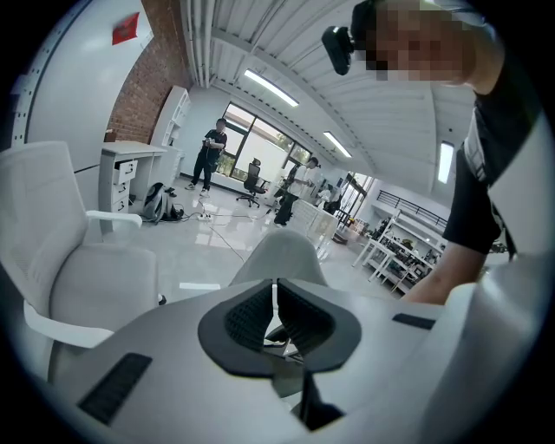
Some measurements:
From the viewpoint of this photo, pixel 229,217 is 2.10 m away.
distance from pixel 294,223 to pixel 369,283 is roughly 1.94 m
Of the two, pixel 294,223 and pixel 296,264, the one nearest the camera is pixel 296,264.
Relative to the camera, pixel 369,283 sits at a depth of 2.07 m.
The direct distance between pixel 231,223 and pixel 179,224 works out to 0.77 m.
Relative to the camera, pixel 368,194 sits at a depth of 4.15 m.
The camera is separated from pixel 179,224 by 1.32 m.
